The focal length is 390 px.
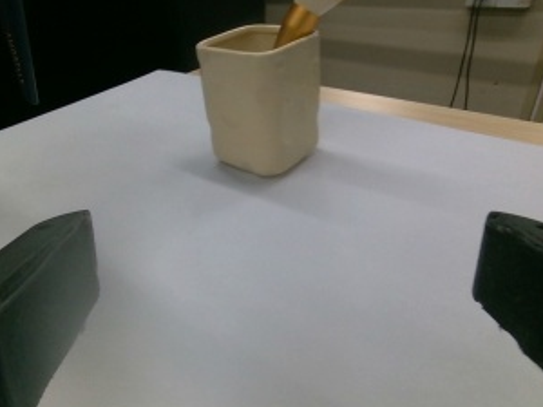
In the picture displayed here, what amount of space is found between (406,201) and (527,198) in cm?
8.7

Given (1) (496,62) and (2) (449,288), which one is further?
(1) (496,62)

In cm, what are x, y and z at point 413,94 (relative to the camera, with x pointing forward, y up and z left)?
(148.9, 40.6, -52.7)

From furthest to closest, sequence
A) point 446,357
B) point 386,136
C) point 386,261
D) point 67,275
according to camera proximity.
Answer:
point 386,136 → point 386,261 → point 446,357 → point 67,275

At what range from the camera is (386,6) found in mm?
1389

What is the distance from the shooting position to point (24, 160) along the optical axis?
0.41m

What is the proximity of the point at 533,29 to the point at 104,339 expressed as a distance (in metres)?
1.44

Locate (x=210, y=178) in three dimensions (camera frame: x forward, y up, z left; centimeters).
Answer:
(35.2, 2.3, 5.5)

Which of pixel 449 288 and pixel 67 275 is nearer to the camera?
pixel 67 275

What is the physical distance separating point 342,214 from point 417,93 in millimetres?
1342

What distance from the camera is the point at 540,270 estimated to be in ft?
0.25

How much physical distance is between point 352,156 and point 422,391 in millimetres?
223

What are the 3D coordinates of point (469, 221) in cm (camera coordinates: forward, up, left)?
(28.1, -1.2, -13.7)

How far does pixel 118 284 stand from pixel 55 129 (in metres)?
0.31

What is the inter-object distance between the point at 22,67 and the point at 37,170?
17.9 centimetres

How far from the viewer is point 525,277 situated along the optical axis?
3.11 inches

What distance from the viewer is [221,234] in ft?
0.94

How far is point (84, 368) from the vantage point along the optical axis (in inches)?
7.97

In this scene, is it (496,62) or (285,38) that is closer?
(285,38)

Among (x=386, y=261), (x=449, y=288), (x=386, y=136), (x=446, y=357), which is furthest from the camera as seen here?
(x=386, y=136)

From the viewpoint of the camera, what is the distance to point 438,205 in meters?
0.30

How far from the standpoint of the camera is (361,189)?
0.32 meters

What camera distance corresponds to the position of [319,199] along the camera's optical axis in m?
0.31
